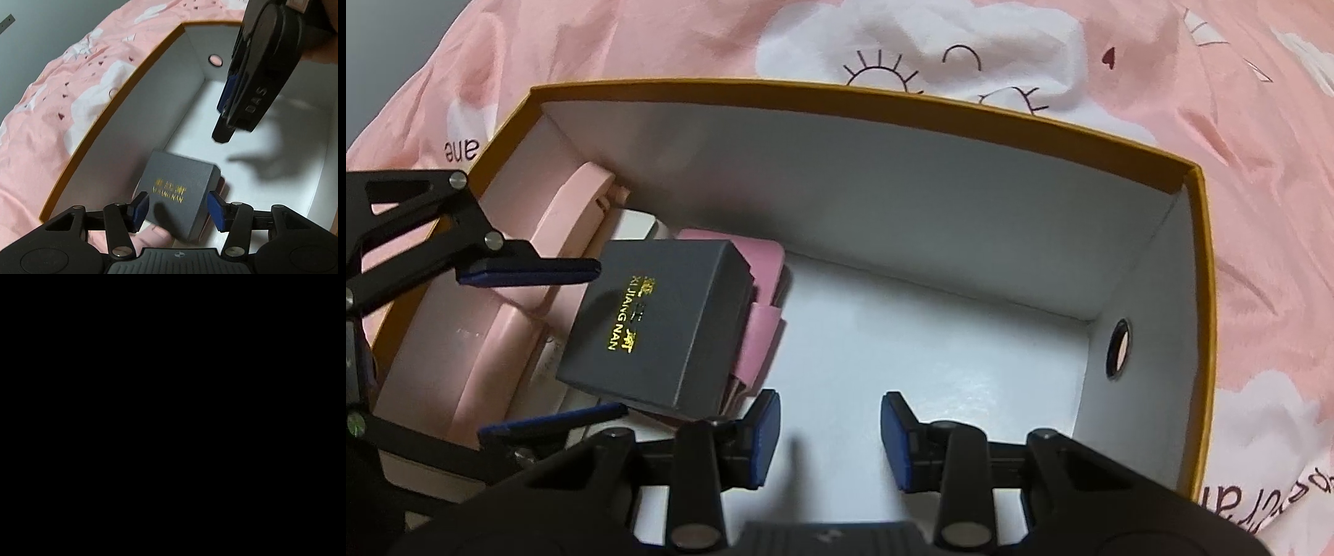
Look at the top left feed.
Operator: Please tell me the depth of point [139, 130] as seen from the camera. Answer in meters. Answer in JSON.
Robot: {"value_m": 0.230}
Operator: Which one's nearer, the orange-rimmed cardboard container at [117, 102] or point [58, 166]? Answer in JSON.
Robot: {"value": "orange-rimmed cardboard container at [117, 102]"}
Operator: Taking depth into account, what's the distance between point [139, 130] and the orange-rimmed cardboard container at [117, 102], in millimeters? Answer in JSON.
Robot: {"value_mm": 49}
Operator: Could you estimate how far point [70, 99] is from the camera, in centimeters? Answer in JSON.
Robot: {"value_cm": 31.7}
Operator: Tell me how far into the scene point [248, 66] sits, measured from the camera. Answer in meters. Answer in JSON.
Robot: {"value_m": 0.100}
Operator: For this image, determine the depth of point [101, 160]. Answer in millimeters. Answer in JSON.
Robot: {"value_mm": 198}
